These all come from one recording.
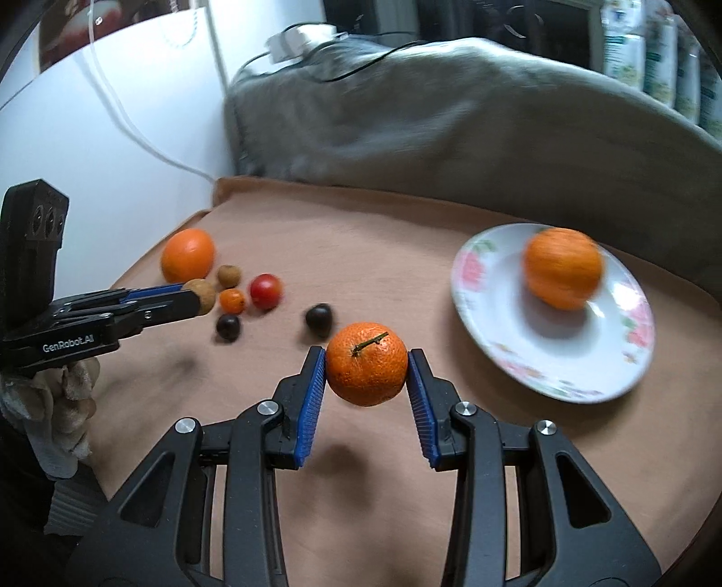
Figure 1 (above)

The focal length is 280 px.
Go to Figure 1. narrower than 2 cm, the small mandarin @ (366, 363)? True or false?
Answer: False
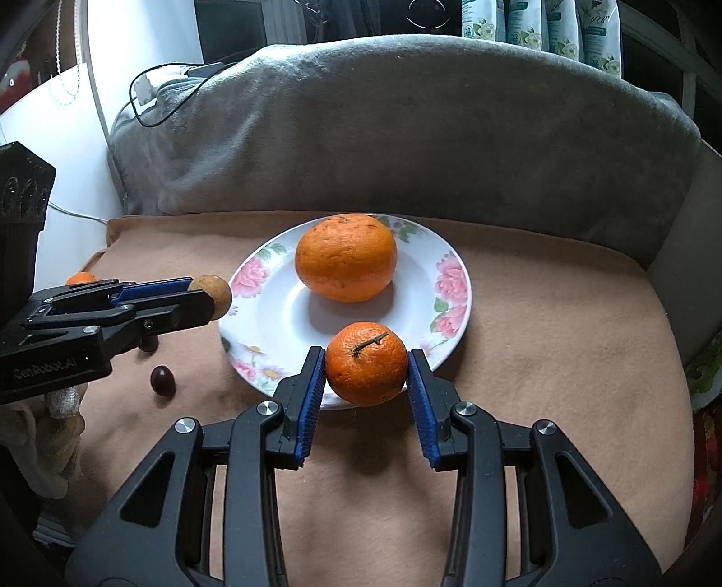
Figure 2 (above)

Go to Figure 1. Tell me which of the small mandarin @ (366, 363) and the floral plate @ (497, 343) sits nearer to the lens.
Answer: The small mandarin
